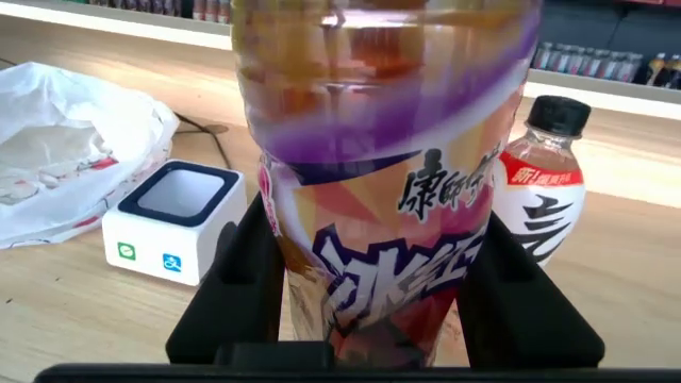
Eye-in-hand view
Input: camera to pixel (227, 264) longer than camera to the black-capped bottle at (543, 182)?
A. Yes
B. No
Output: B. No
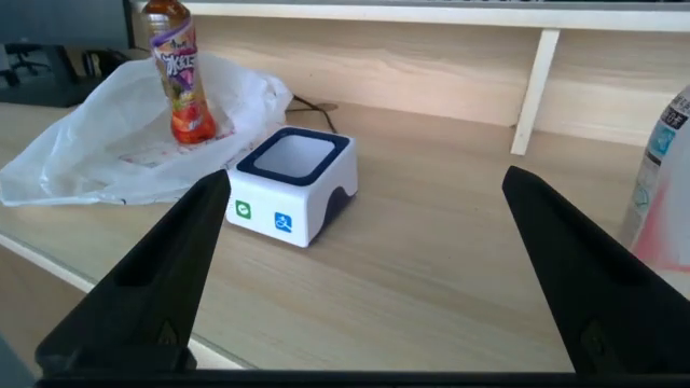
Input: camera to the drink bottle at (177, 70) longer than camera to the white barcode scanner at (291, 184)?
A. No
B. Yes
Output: B. Yes
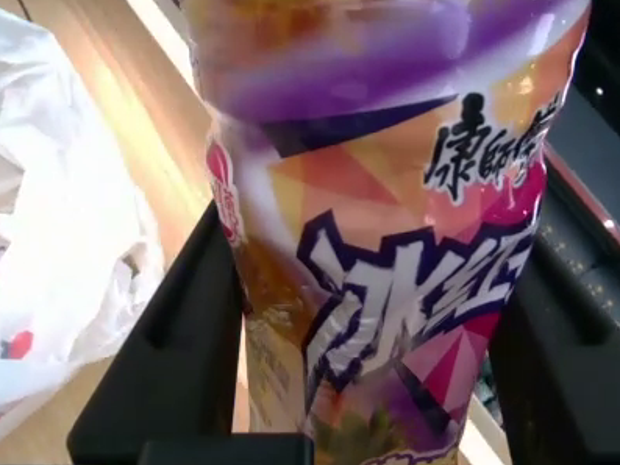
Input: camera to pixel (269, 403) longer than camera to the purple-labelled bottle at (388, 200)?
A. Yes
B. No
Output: A. Yes
